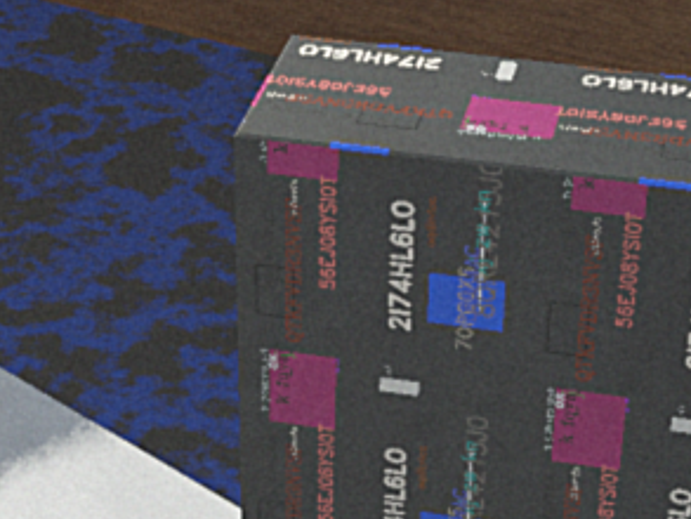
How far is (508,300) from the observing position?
486 mm

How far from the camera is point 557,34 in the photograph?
2.915m

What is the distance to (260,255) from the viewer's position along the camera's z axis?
0.495m

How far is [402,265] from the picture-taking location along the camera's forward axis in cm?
48.7

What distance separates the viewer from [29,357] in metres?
2.464
